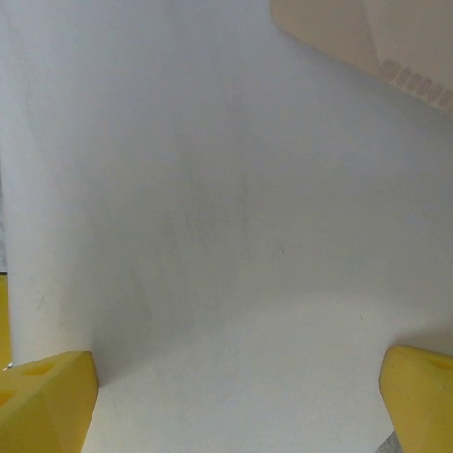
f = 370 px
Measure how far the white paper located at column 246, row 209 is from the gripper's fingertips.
42 mm
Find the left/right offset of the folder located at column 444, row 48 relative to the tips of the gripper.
right by 35 mm
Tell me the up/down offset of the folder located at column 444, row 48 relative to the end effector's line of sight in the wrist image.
up by 73 mm
